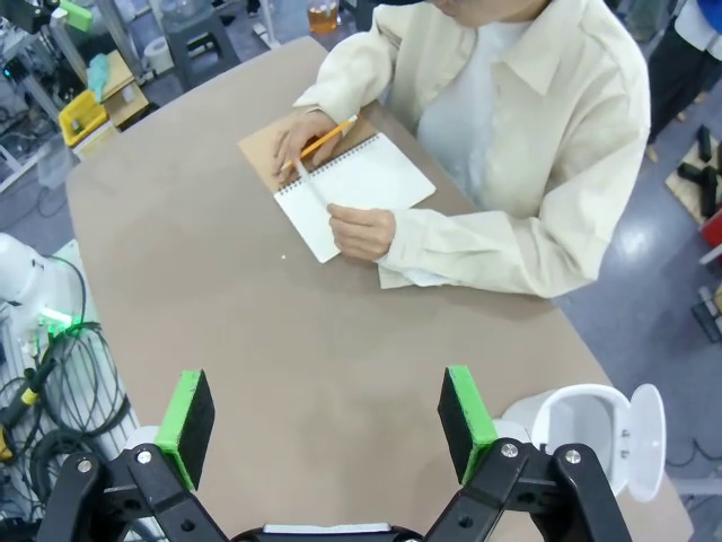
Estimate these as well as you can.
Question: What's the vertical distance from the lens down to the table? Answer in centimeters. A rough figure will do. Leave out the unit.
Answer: 53

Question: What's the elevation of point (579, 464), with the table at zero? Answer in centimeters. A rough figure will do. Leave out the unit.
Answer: 43

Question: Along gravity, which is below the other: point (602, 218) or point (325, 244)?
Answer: point (325, 244)

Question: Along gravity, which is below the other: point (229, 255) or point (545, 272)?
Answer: point (229, 255)

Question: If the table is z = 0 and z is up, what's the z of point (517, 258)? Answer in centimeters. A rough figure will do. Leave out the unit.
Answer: 7

